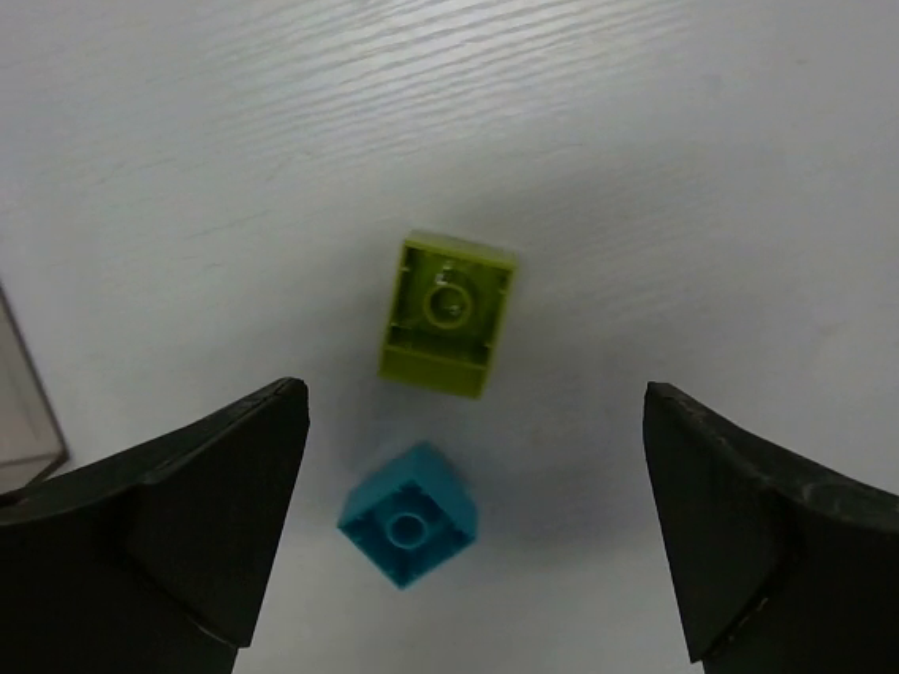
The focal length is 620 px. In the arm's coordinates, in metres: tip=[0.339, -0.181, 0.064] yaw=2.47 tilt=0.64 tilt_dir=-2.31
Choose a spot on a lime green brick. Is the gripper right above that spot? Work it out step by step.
Lime green brick: pixel (451, 288)
Spot straight below the gripper: (471, 359)
Error right in the image ≈ -0.005 m
Error up in the image ≈ 0.020 m
Image right, in the arm's axes = (cos(yaw), sin(yaw)) = (cos(2.47), sin(2.47)) = (-0.783, 0.622)
Image up, in the arm's axes = (-sin(yaw), cos(yaw)) = (-0.622, -0.783)
Move = error right · image right + error up · image up = -0.005 · (-0.783, 0.622) + 0.020 · (-0.622, -0.783) = (-0.009, -0.019) m
Target = tip + move = (0.339, -0.181) + (-0.009, -0.019) = (0.330, -0.200) m
Length of the move = √((-0.009)² + (-0.019)²) = 0.021 m
Lined up (within 0.02 m)? 0.021 ≥ 0.02, so no
